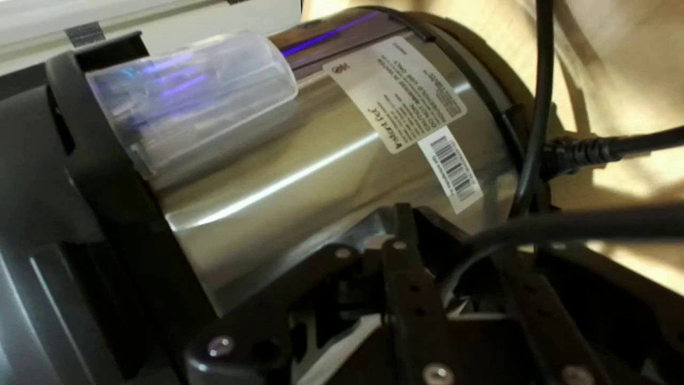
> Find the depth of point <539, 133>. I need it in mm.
201
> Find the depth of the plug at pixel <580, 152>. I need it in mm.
191
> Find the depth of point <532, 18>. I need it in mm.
213
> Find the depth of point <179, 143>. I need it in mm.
153
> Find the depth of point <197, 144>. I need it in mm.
155
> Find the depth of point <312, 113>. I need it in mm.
176
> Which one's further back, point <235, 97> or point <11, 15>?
point <11, 15>
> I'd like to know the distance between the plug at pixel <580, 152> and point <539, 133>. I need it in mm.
21
